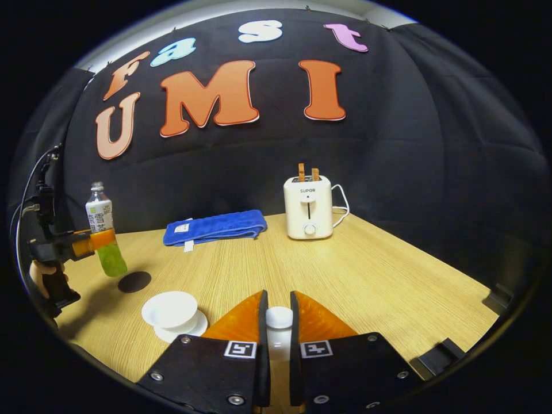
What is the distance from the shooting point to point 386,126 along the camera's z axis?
61.2 cm

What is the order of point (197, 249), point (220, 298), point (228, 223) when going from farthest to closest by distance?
point (228, 223), point (197, 249), point (220, 298)

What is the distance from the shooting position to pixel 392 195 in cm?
66.5

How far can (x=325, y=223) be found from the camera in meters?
0.478

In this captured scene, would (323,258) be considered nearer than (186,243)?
Yes

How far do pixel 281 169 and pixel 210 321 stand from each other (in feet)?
1.981

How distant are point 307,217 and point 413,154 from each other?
565mm

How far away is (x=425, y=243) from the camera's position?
2.034 ft

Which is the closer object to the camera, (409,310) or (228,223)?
(409,310)

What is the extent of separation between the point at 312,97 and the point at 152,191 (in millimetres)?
778

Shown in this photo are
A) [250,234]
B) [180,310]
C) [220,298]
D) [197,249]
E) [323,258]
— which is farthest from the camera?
[250,234]

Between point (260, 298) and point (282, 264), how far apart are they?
0.270 m

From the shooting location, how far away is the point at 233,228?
59.5 cm

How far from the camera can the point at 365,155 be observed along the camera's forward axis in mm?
679

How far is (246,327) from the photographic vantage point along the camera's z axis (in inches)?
3.40

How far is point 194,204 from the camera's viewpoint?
2.294 ft

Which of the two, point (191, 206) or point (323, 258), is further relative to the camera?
point (191, 206)

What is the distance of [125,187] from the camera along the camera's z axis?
24.34 inches

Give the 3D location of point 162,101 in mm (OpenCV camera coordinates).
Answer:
(-461, -494, 527)

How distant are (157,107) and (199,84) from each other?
20.2cm

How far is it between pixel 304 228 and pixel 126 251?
0.639m

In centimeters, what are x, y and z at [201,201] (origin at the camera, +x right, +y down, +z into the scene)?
(-29.9, -2.6, 69.9)

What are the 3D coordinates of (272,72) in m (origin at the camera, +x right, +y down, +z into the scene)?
(-0.014, -0.597, 0.536)
